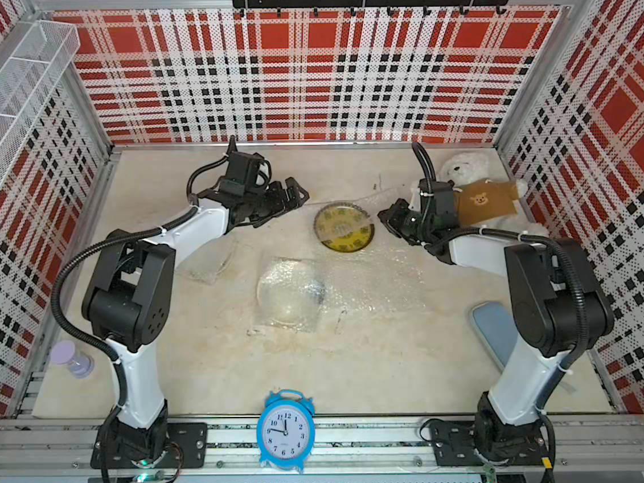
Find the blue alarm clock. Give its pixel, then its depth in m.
(286, 422), 0.750 m
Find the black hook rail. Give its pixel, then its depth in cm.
(389, 1), 90.4 cm
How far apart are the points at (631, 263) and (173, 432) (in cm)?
92.5
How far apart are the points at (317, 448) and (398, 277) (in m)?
0.398
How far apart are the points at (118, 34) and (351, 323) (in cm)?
85.3
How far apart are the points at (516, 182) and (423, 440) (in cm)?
59.7
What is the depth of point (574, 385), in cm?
81.1
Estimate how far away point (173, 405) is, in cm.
79.7
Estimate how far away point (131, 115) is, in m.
1.192
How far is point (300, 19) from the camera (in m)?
0.978
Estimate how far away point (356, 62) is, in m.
1.077
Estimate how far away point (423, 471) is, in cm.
72.7
